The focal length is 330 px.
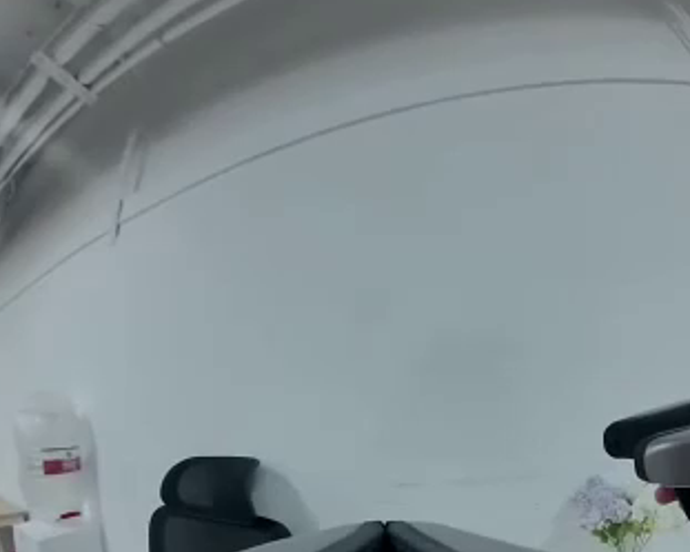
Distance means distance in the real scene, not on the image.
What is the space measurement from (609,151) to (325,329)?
902 millimetres

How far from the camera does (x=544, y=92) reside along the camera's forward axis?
87.3 centimetres

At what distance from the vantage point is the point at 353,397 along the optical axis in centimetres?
78.6

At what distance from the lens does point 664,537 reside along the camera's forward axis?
0.370 meters

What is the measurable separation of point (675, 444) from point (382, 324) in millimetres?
727

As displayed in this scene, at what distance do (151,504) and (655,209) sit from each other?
5.888 ft

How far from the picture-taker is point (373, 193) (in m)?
0.961

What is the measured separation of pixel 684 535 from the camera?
0.354 m

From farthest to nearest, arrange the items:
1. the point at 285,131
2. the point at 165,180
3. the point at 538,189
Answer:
the point at 165,180, the point at 285,131, the point at 538,189

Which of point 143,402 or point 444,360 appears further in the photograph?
point 143,402

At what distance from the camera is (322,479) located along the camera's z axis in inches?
29.35

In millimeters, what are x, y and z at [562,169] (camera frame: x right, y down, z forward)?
(547, -303, 774)

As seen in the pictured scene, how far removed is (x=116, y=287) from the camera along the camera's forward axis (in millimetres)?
1357

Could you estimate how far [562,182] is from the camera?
76.1 centimetres

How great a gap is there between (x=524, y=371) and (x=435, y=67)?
0.997 metres

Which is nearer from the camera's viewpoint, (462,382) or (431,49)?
(462,382)

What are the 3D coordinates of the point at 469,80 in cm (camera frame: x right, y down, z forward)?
(36.5, -63.0, 98.2)

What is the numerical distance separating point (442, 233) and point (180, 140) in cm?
129.2

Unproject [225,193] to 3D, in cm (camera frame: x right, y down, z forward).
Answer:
(-43.0, -30.3, 122.2)

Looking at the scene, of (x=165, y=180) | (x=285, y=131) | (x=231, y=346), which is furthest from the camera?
(x=165, y=180)

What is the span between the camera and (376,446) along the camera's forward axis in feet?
2.373

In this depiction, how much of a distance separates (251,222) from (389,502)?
0.929m
